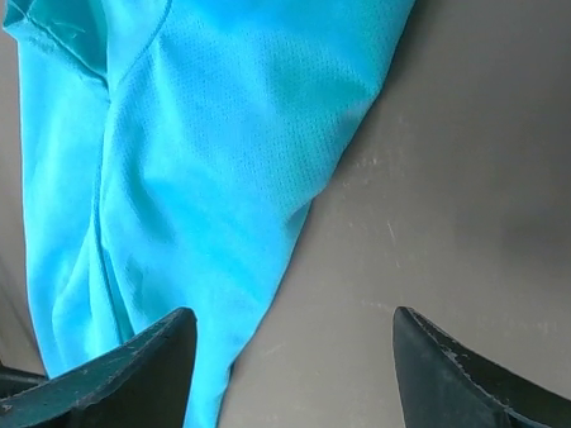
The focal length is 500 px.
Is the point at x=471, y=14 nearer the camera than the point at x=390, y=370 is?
Yes.
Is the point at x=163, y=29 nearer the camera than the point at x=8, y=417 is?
No.
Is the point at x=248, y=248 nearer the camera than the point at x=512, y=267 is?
No.
